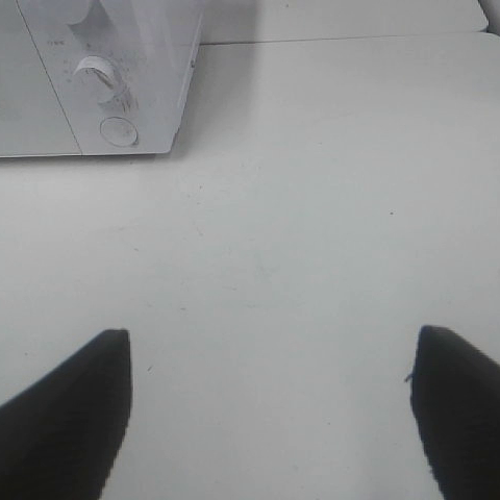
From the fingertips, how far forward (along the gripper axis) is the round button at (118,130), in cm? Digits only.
41.6
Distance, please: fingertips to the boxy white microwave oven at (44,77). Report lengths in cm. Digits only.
43.9
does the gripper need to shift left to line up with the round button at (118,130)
yep
